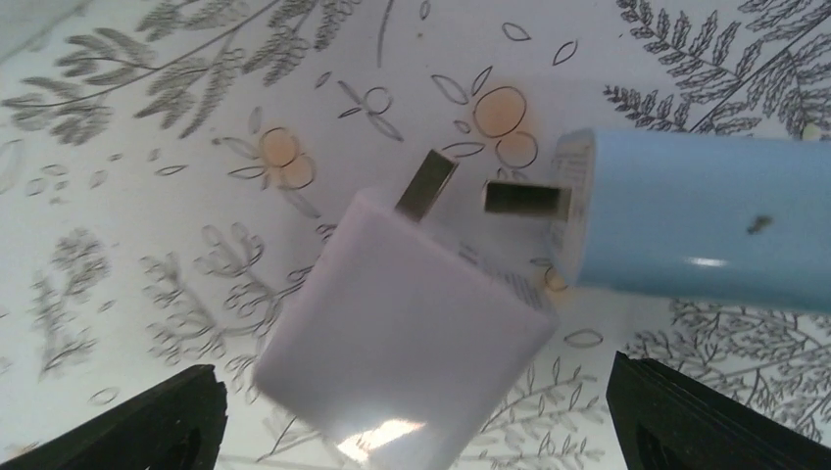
### How far am I from the white charger plug near x=414, y=330, measured at the fingertips (centimeters)? Round it. Number only.
2

